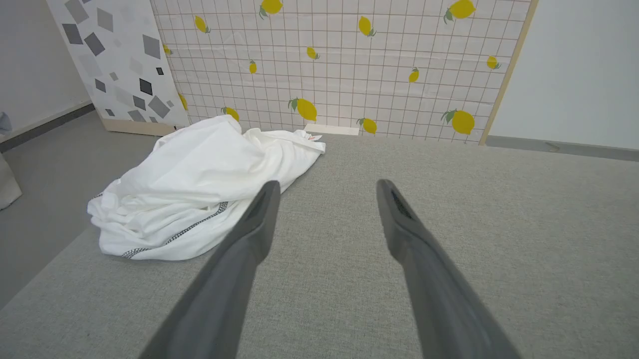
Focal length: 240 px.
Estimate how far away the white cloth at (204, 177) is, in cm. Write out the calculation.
Real size: about 20.7 cm
Edges: (110, 254), (262, 132)
Size in the image = sqrt((262 - 110)^2 + (254 - 132)^2) = 195 px
Depth = focal length * real size / size in the image = 240 * 20.7 / 195 = 25.5 cm
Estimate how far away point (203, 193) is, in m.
0.242
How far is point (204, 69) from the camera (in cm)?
96.3
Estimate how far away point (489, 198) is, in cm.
30.4
